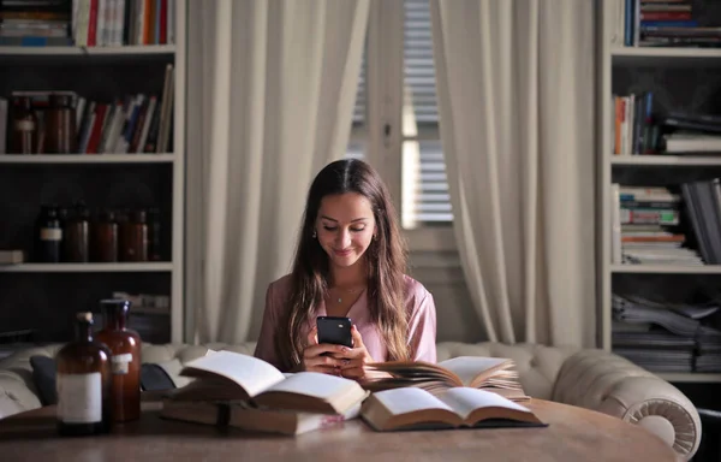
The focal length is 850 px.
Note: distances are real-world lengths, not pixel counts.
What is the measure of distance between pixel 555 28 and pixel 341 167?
1.31 m

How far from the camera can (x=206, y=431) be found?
148 cm

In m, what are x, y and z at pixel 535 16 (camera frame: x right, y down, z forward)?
(0.65, -0.79, 3.13)

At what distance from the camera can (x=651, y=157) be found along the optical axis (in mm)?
3084

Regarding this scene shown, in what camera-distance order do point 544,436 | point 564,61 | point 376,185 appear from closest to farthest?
point 544,436 < point 376,185 < point 564,61

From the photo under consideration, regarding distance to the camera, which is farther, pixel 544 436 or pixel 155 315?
pixel 155 315

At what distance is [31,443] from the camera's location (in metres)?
1.39

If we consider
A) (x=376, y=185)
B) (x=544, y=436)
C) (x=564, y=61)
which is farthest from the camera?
(x=564, y=61)

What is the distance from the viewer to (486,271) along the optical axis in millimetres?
3213

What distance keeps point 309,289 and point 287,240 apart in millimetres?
903

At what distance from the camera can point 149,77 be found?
11.2 feet

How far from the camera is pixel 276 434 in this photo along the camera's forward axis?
56.5 inches

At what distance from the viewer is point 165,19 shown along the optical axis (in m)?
3.13

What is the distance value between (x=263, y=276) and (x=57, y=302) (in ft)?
2.95

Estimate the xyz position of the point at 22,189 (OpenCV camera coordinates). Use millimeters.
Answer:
(-1365, -167, 3412)

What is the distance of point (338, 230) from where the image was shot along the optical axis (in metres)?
2.14

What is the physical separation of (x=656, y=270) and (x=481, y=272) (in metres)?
0.63

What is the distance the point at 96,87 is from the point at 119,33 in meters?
0.37

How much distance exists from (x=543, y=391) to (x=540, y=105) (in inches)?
41.8

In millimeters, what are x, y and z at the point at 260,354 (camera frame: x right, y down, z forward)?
(-264, 324, 2227)

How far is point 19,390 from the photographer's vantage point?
7.86ft

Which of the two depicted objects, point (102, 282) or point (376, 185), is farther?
point (102, 282)

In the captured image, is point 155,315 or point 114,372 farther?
point 155,315
